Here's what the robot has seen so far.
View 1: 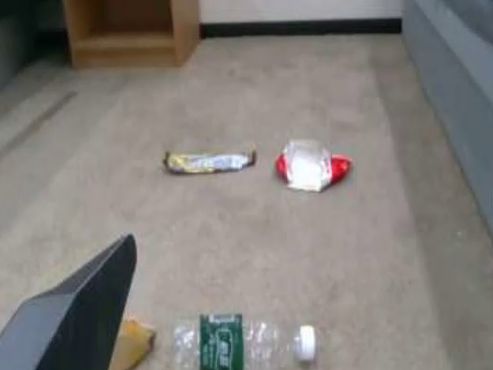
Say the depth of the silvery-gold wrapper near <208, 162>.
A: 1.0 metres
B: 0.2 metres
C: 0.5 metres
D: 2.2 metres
A
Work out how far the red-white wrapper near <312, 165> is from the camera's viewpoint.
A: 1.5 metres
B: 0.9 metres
B
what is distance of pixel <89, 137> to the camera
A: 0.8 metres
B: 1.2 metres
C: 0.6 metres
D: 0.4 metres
B
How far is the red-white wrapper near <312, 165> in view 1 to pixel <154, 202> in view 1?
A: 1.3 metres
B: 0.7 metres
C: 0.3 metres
C
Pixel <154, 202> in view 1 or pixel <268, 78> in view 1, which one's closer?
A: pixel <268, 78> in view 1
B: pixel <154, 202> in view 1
B
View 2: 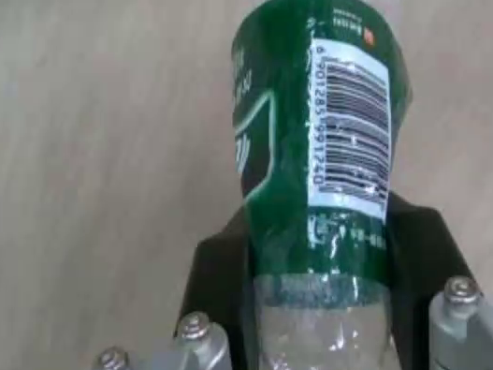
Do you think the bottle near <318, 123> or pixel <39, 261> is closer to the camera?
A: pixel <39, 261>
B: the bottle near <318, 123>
B
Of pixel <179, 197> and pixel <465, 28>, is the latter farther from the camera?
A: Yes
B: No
A
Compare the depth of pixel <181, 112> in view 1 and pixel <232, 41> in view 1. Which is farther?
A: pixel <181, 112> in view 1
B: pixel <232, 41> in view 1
B
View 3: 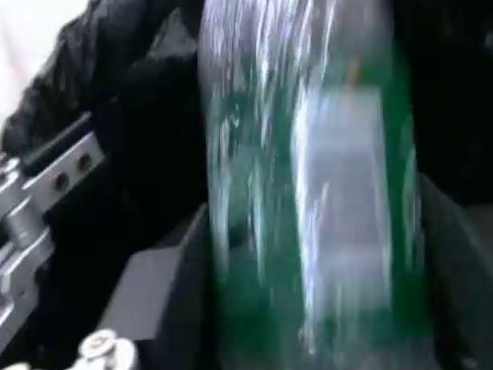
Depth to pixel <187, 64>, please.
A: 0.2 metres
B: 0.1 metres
A
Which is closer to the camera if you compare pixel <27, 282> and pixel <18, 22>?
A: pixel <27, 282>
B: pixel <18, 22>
A
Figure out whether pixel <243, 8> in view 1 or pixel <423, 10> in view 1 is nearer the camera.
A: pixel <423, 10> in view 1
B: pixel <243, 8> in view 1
A
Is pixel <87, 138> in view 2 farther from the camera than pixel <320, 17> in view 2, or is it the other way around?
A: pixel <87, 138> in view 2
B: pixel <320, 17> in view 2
A
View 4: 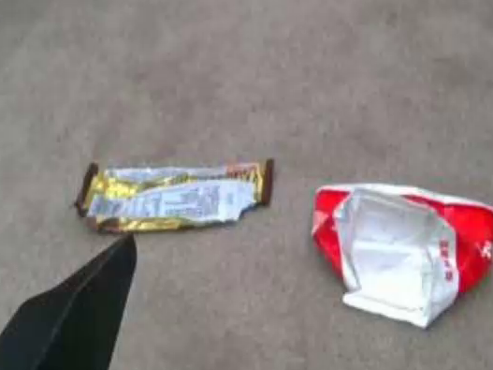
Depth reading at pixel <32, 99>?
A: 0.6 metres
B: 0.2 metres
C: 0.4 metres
A
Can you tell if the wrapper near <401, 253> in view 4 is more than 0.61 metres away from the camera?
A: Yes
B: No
B
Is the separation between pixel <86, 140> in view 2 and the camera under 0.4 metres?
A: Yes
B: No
A
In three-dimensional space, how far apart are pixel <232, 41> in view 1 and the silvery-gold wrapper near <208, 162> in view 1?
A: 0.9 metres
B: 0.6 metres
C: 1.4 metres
A
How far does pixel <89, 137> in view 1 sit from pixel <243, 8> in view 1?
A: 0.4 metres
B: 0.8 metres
B
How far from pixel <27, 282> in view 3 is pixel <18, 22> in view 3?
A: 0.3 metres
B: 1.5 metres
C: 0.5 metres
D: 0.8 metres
C
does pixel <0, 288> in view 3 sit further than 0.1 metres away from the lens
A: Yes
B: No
A
